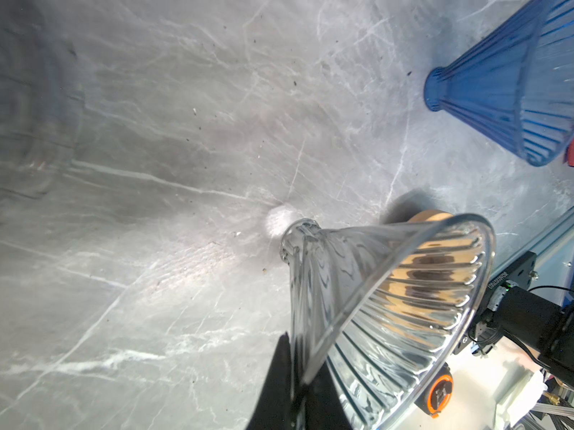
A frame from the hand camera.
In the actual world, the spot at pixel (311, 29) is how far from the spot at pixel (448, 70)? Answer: 11.1 centimetres
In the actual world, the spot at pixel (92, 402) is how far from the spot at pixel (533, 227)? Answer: 53.7 centimetres
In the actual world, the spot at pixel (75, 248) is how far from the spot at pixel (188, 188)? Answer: 5.8 centimetres
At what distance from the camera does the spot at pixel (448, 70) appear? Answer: 17.1 centimetres
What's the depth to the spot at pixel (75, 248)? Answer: 12.3 centimetres
